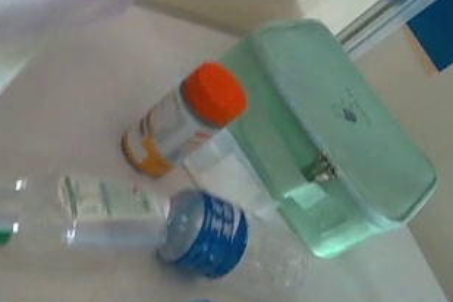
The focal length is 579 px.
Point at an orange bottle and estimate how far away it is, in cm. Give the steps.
Pixel: (179, 122)
Endpoints: (131, 167), (235, 76)
Size in the image = sqrt((235 - 131)^2 + (167 - 76)^2) = 138 px
True size ≈ 11.9 cm
Depth = focal length * true size / size in the image = 579 * 11.9 / 138 = 49.9 cm
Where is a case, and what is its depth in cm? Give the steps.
Pixel: (332, 154)
Endpoints: (230, 51), (371, 237)
Size in the image = sqrt((371 - 230)^2 + (237 - 51)^2) = 233 px
True size ≈ 23.6 cm
Depth = focal length * true size / size in the image = 579 * 23.6 / 233 = 58.6 cm
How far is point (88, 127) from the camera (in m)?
0.506
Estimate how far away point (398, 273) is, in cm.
69.0
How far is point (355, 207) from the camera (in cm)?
55.6
